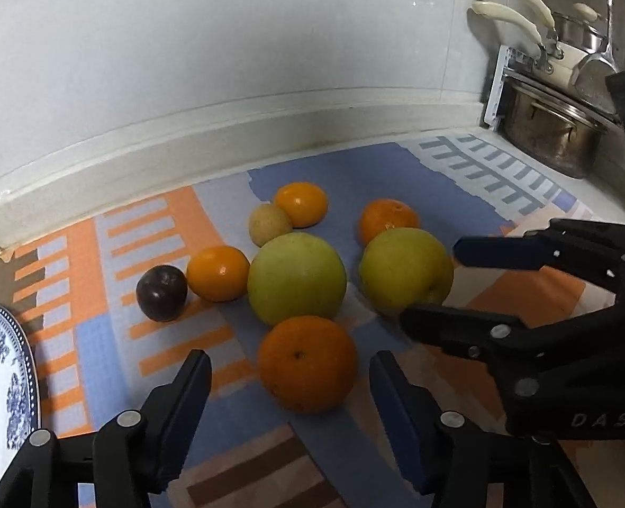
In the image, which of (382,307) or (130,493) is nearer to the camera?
(130,493)

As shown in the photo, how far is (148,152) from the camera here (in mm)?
247

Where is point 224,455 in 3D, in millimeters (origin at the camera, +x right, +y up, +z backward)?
(-35, -83, -112)

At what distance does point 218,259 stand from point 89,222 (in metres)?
0.142

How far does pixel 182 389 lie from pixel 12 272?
216mm

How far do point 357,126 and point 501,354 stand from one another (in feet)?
1.080

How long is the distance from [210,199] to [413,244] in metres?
0.166

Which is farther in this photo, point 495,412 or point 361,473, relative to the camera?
point 495,412

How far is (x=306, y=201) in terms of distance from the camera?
0.217 meters

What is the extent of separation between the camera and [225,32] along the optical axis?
0.231m

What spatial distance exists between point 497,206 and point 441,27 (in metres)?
0.280

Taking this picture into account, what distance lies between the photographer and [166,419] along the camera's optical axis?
0.229ft

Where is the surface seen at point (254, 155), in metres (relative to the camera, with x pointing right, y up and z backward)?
(-0.057, 0.099, -0.312)

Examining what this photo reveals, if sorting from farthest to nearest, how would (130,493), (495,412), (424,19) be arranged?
(424,19), (495,412), (130,493)

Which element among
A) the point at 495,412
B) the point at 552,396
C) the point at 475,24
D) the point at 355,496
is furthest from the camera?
the point at 475,24

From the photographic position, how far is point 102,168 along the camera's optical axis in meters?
0.227

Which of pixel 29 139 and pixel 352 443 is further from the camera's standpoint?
pixel 29 139

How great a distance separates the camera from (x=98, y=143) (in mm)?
223

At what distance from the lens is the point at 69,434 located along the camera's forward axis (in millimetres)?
104

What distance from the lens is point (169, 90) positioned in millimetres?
238

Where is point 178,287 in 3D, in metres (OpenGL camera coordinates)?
(-0.069, -0.017, -0.156)

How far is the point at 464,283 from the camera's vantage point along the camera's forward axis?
201 mm

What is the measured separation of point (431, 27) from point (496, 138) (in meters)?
0.224
